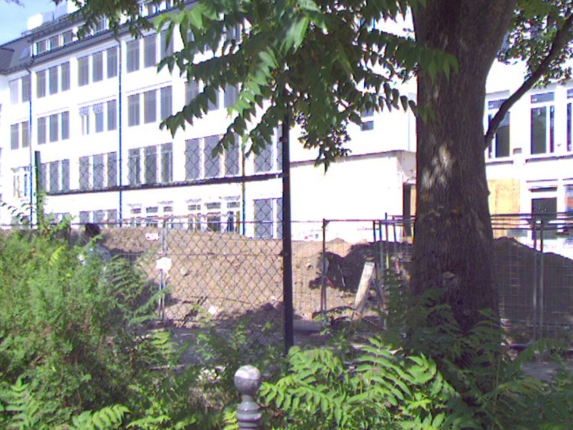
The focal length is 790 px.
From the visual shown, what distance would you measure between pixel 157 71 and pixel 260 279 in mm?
13124

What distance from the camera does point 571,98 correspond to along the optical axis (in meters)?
35.7

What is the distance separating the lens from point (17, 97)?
69.0 meters

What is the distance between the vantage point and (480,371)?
33.5ft

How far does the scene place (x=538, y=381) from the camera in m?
9.70

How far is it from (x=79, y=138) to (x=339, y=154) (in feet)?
200

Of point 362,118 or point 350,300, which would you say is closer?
point 362,118

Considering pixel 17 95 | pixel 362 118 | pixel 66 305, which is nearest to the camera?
pixel 362 118

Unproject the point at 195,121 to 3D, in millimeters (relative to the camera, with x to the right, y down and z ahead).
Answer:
(-472, -464, 4061)

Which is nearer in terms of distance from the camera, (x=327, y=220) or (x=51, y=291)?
(x=51, y=291)

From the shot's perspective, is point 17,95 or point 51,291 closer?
point 51,291

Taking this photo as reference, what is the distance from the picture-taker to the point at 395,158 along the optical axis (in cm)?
3752

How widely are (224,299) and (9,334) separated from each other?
38.4 ft

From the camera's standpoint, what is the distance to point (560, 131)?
35869mm

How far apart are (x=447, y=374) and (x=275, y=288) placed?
676cm

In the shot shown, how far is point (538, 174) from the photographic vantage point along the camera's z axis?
36.5 meters

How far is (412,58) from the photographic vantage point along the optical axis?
3362 millimetres

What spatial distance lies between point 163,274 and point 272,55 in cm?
1496

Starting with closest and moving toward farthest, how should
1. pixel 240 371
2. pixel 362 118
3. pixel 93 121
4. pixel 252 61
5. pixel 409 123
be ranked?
1. pixel 362 118
2. pixel 252 61
3. pixel 240 371
4. pixel 409 123
5. pixel 93 121

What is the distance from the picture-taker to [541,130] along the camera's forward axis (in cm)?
4391

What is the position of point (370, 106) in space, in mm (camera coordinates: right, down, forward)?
(370, -465, 3575)

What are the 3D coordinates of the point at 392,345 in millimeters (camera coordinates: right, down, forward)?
(599, 718, 4487)

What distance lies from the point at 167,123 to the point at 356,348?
1.61 m
